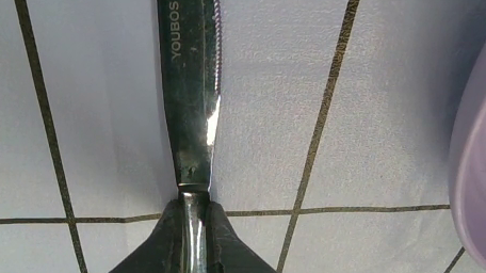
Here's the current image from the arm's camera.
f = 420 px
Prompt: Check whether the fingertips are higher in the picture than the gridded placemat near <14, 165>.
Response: No

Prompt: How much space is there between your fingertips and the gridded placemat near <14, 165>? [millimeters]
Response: About 62 millimeters

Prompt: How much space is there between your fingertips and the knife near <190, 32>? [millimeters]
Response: About 68 millimeters

